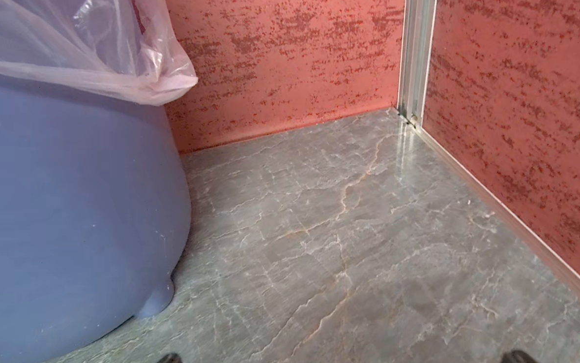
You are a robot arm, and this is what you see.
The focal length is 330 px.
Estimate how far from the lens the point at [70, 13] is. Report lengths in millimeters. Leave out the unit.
173

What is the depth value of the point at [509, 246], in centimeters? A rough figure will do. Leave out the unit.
29

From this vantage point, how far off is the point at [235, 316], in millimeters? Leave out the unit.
288

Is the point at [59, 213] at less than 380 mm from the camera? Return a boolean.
True

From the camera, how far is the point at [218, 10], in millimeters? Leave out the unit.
418

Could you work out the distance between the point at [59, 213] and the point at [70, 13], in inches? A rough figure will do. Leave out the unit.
4

